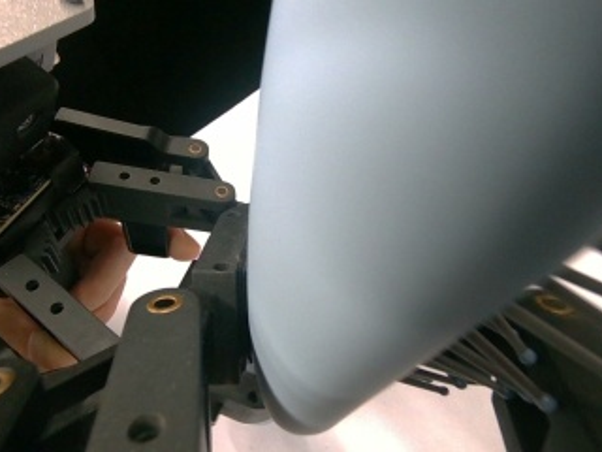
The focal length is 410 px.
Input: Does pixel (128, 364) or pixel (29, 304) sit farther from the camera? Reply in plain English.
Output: That's pixel (29, 304).
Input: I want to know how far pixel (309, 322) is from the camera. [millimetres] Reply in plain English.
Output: Roughly 64 mm from the viewpoint.
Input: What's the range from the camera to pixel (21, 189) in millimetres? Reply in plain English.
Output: 119 mm, roughly.
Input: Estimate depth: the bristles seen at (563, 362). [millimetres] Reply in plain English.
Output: 62 mm or so.
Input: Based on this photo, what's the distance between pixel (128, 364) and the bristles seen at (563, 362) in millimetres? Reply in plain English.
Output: About 67 mm.
